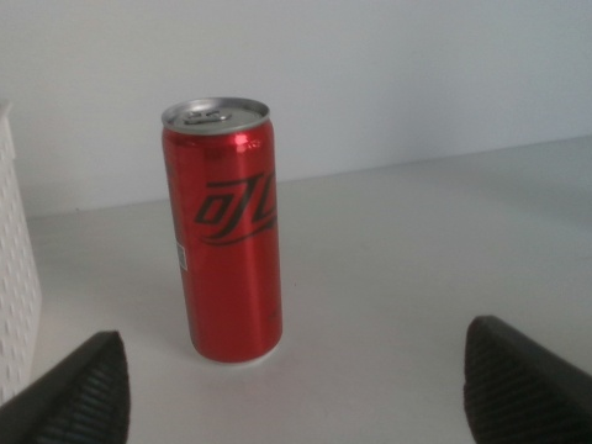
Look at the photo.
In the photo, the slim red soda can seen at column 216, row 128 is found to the left of the gripper.
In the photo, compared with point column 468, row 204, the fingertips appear lower.
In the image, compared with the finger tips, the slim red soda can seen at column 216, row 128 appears higher.
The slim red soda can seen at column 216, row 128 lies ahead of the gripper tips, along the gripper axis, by 14.9 centimetres.
